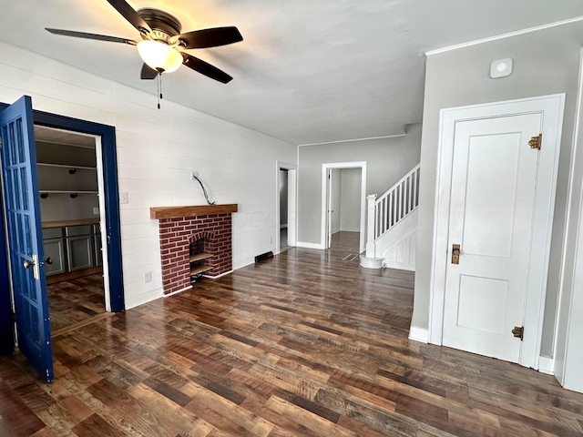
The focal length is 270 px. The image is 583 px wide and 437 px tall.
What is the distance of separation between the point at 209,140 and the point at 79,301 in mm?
2798

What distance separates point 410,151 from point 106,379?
578cm

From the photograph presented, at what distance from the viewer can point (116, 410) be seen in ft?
5.59

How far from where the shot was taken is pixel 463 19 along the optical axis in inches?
71.8

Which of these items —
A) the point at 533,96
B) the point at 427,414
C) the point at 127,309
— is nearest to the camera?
the point at 427,414

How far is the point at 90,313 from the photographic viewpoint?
9.99 feet

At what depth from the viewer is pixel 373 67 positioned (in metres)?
2.55

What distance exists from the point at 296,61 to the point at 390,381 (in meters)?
2.77

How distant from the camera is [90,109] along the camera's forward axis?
275 centimetres

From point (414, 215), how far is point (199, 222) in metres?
3.62

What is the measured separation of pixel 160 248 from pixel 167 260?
0.18 metres

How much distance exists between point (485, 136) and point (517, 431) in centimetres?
202

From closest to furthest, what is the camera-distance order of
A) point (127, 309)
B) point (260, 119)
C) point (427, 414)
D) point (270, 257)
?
point (427, 414)
point (127, 309)
point (260, 119)
point (270, 257)

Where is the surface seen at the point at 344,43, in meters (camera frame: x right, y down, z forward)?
(0.43, -1.41, 2.13)

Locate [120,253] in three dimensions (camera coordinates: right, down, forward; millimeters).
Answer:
(-1957, 402, 3045)

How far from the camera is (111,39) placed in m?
1.68

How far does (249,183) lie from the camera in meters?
5.07

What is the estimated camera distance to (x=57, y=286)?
156 inches

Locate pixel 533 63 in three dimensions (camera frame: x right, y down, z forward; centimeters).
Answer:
(178, -115, 196)

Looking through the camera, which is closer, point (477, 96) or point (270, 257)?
point (477, 96)

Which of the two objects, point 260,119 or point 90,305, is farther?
point 260,119

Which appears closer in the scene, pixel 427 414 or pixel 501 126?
pixel 427 414

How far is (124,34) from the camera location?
6.79 feet
